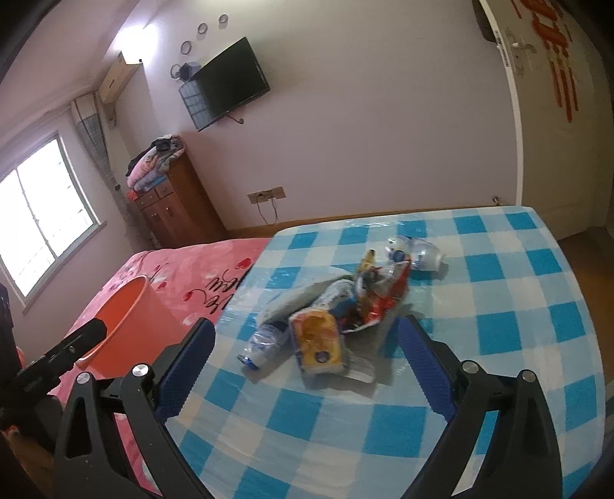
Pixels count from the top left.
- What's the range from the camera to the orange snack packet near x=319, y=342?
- About 9.7 inches.
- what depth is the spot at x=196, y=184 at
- About 76.0 inches.
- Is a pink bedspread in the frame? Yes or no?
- Yes.
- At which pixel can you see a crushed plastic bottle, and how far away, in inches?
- x=265, y=342, 11.6 inches
